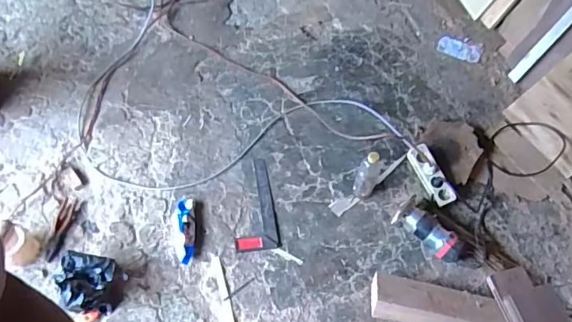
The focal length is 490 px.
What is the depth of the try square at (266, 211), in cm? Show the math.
Edges: (254, 158), (265, 250)
Actual span: about 27.2 cm
Span in pixels = sqrt((265 - 254)^2 + (250 - 158)^2) = 93 px
Depth = focal length * actual span / span in pixels = 490 * 27.2 / 93 = 143.3 cm
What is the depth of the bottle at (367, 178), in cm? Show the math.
Edges: (377, 151), (359, 198)
Actual span: about 14.3 cm
Span in pixels = sqrt((377 - 359)^2 + (198 - 151)^2) = 50 px
Depth = focal length * actual span / span in pixels = 490 * 14.3 / 50 = 140.1 cm
